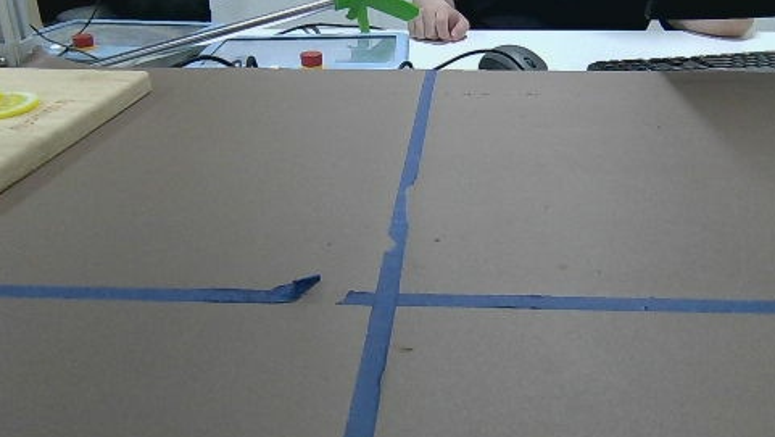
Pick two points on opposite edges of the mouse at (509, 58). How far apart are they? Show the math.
Actual span ~ 8.3 cm
Edges: (482, 58), (542, 58)
Span in the image = 542 - 482 = 60 px
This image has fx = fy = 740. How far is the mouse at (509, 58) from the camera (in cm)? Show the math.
Depth = focal length * actual span / span in the image = 740 * 8.3 / 60 = 102.4 cm
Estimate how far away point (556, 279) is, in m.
0.349
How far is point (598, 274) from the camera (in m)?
0.352
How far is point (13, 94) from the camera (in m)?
0.547
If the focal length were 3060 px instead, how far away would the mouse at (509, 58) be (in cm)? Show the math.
Depth = focal length * actual span / span in the image = 3060 * 8.3 / 60 = 423.3 cm
